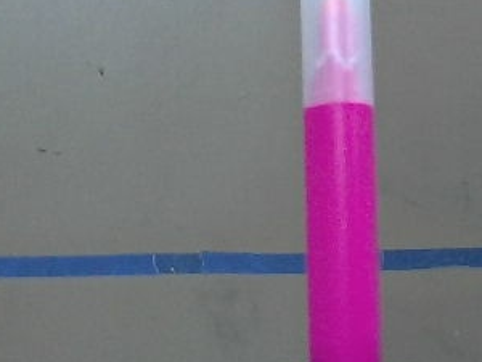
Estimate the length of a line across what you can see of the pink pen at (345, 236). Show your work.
Real size: about 1.4 cm
Opposite edges: (308, 238), (377, 236)
Size in the image = sqrt((377 - 308)^2 + (238 - 236)^2) = 69 px
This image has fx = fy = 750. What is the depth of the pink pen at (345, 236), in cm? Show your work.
Depth = focal length * real size / size in the image = 750 * 1.4 / 69 = 15.2 cm
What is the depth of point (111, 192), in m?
0.365
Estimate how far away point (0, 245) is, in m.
0.362
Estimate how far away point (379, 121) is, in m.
0.370
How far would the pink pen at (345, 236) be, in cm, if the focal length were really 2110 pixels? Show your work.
Depth = focal length * real size / size in the image = 2110 * 1.4 / 69 = 42.8 cm
